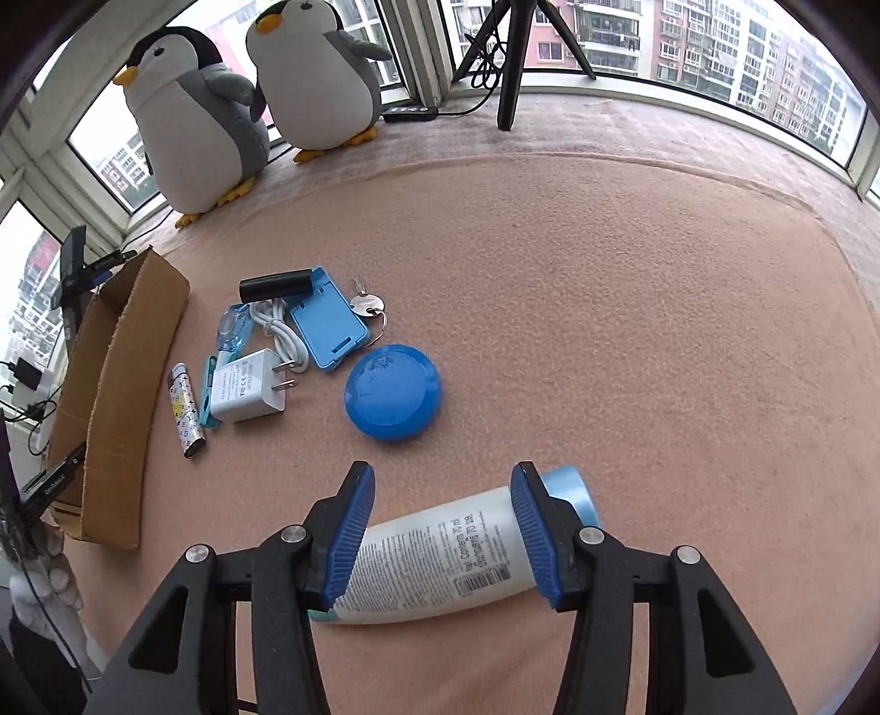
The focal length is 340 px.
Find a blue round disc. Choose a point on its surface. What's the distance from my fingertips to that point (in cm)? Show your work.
Where the fingertips would meet: pixel (444, 475), depth ≈ 12.9 cm
Blue round disc: pixel (394, 392), depth ≈ 16.4 cm
Ahead = object depth − fingertip depth = 16.4 − 12.9 = 3.5 cm
Right of the fingertips ≈ -2.4 cm
Down from the fingertips ≈ -3.1 cm
Distance = √(ahead² + right² + down²) = √(3.5² + (-2.4)² + (-3.1)²) = 5.3 cm
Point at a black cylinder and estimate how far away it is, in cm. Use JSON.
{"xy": [275, 287], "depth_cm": 20.0}
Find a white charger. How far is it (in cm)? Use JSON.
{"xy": [248, 394], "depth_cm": 17.1}
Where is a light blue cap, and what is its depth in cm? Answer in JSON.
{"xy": [572, 487], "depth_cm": 11.8}
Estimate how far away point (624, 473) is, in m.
0.14
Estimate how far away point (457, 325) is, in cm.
18.8
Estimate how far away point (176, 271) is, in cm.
23.6
